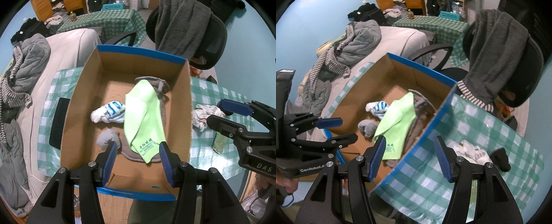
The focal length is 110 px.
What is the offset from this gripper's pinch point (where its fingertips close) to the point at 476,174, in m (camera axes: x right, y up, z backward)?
(0.051, -0.012, 0.070)

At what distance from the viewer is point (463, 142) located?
23.2cm

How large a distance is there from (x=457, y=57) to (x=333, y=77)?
5.200 feet

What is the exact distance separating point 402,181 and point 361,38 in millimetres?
1106

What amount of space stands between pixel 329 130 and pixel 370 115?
15.3cm

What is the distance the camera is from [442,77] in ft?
0.710

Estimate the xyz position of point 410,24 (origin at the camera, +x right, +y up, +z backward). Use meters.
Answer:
(0.023, 1.310, -1.204)

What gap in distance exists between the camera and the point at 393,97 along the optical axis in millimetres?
352

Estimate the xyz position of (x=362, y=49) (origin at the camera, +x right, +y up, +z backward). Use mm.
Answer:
(-457, 601, -836)

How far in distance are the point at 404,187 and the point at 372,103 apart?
0.263 meters

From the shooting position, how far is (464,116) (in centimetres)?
27.6

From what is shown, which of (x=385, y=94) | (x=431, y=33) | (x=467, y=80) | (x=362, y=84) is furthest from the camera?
(x=431, y=33)

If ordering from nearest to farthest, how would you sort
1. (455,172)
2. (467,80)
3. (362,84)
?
(455,172) → (362,84) → (467,80)

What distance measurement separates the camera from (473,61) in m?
0.462

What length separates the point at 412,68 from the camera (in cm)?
27.0

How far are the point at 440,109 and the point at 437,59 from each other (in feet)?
4.449

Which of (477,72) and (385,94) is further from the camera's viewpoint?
(477,72)

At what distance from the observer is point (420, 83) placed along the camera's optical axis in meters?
0.321

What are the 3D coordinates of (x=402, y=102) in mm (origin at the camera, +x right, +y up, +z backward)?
(-18, 24, -278)

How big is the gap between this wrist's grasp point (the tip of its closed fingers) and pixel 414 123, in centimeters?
13.1

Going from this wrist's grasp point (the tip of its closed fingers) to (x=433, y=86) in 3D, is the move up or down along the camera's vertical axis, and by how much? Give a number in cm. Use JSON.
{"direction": "up", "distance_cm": 10.4}

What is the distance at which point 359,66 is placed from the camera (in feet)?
2.894

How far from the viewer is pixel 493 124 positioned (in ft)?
0.800

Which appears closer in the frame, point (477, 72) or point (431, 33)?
point (477, 72)

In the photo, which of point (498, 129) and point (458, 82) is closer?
point (498, 129)

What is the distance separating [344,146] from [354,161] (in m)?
0.075

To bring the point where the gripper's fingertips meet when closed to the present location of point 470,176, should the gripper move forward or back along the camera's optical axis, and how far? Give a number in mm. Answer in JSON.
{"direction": "back", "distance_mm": 75}
